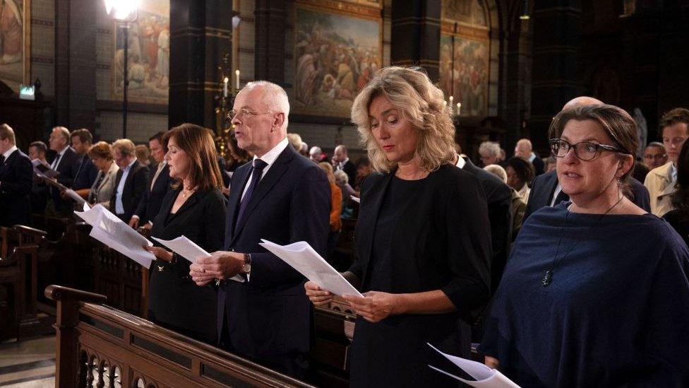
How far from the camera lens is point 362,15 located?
18.6 meters

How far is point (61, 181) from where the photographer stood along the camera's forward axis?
8969mm

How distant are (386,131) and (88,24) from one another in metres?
13.3

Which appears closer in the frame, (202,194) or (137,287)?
(202,194)

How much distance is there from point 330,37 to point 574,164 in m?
16.6

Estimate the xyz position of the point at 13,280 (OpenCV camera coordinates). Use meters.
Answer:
(-3.04, 0.80, 6.31)

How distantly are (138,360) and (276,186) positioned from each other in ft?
2.97

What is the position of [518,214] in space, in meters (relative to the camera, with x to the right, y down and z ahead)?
(1.28, 0.15, 5.05)

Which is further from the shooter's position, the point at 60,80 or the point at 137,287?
the point at 60,80

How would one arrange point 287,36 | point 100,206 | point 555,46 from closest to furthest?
1. point 100,206
2. point 555,46
3. point 287,36

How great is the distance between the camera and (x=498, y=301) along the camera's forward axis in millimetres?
2074

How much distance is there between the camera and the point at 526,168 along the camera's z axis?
657cm

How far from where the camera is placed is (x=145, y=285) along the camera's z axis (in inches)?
232

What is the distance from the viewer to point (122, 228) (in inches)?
131

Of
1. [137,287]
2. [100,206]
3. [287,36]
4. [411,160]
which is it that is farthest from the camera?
[287,36]

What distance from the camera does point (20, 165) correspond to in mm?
7926

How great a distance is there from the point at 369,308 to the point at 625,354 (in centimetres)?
69

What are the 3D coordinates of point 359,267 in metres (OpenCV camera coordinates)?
(0.05, 0.25, 2.34)

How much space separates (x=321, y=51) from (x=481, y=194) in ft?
52.7

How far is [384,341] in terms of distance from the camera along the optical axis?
213 centimetres

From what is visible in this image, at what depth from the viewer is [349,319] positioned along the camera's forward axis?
10.9 feet

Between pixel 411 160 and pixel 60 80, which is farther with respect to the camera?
pixel 60 80

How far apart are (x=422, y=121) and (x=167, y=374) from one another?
4.53ft
